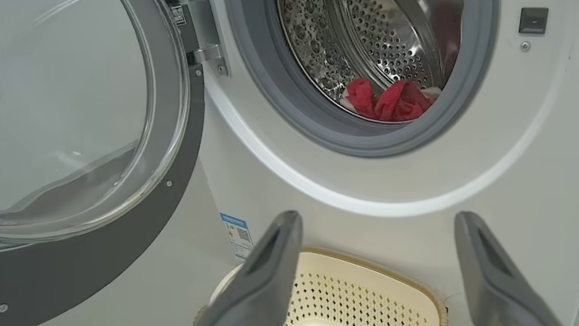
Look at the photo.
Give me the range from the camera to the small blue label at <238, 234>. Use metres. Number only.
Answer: 0.707
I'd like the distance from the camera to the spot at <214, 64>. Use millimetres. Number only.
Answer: 573
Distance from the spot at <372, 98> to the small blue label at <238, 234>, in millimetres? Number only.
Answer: 334
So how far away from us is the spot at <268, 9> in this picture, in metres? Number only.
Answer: 0.555
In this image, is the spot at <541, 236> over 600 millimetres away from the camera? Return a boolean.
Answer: false
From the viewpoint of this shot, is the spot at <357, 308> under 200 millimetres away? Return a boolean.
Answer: false
